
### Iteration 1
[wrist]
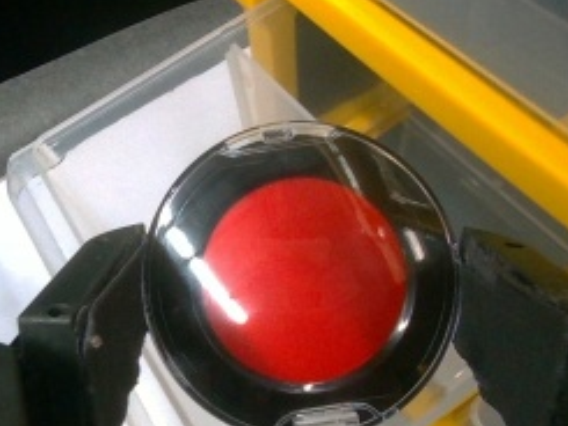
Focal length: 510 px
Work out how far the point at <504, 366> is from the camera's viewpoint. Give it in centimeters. 8 centimeters

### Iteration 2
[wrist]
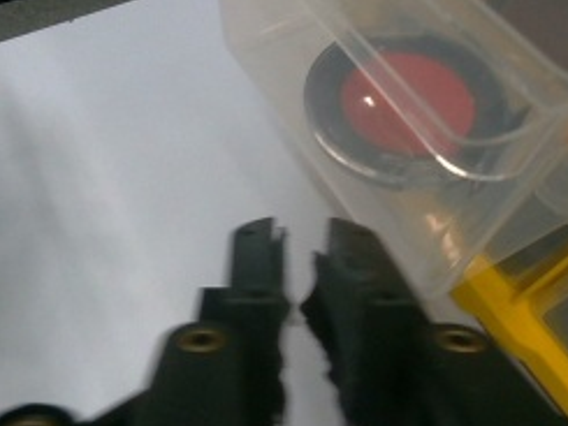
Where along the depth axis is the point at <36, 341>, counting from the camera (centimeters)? 24 centimeters
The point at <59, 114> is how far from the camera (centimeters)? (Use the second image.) 31 centimeters
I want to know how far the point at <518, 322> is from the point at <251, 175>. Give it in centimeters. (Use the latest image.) 16 centimeters

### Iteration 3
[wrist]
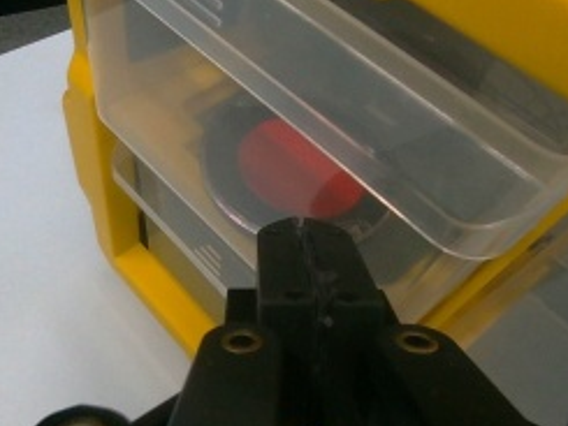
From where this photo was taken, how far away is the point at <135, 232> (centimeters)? 24 centimeters

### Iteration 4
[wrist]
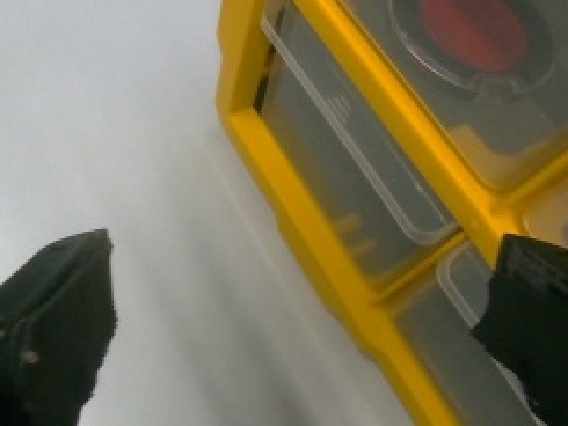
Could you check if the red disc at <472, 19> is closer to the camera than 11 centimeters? No
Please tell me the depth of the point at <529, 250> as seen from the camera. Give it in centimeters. 9 centimeters
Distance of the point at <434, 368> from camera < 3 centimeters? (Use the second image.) No
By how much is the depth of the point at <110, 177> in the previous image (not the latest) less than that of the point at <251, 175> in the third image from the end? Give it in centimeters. 10 centimeters
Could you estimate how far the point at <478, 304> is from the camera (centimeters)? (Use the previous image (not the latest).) 9 centimeters
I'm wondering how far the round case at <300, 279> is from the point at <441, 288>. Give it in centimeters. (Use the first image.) 2 centimeters
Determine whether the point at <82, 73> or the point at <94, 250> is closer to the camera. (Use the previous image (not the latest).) The point at <82, 73>
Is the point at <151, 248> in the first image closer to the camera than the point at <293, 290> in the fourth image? Yes
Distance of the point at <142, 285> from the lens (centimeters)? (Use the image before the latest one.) 23 centimeters
